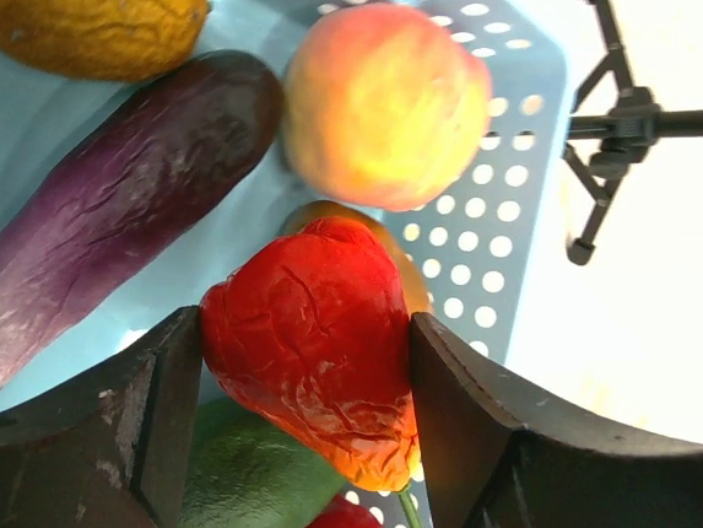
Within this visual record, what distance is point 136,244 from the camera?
0.155 meters

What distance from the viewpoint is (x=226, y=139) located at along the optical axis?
16.7 cm

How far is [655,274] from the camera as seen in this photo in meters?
0.533

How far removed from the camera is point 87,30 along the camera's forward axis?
136 mm

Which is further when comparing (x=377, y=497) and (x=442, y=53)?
(x=377, y=497)

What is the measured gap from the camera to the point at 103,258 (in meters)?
0.149

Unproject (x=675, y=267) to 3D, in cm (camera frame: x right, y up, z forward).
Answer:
(32.7, -0.3, 56.6)

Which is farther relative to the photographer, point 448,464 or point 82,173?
point 82,173

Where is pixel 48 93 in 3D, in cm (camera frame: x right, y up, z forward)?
(-9.9, 5.6, 16.3)

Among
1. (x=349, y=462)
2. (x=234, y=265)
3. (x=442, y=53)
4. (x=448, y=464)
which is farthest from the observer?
(x=234, y=265)

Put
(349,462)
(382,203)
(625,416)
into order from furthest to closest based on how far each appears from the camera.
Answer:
1. (625,416)
2. (382,203)
3. (349,462)

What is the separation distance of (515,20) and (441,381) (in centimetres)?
14.5

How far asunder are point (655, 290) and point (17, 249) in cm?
55.7

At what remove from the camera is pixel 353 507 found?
0.760ft

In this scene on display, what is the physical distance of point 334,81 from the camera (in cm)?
17.2

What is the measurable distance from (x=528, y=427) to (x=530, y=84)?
18.6 centimetres

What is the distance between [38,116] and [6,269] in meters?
0.056

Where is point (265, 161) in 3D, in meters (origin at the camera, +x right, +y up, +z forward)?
(-0.037, 0.043, 0.222)

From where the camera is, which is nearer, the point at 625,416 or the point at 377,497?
the point at 377,497

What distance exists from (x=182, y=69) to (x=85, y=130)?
4.2 cm

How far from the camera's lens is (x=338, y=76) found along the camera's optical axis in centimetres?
17.2

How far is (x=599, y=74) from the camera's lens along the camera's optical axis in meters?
0.339
